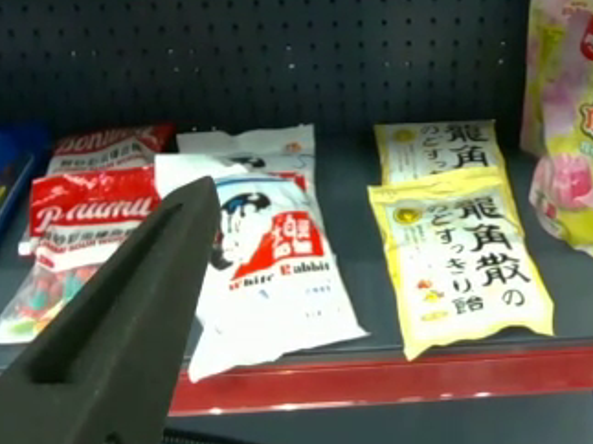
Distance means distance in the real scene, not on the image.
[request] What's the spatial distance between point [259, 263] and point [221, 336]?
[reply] 0.064 m
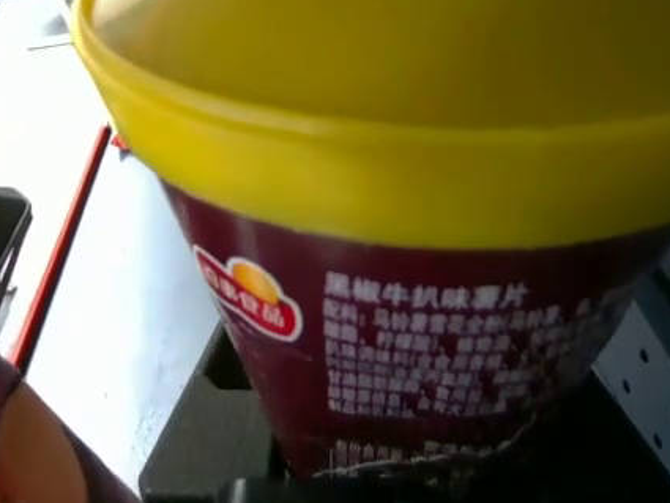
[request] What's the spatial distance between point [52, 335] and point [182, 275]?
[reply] 0.075 m
